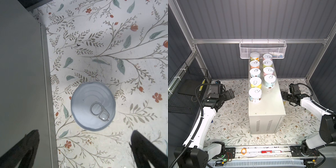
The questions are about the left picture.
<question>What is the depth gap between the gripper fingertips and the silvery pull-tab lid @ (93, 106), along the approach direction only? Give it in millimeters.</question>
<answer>59 millimeters</answer>
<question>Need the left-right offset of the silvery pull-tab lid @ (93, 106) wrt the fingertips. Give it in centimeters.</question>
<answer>1.6 centimeters right</answer>
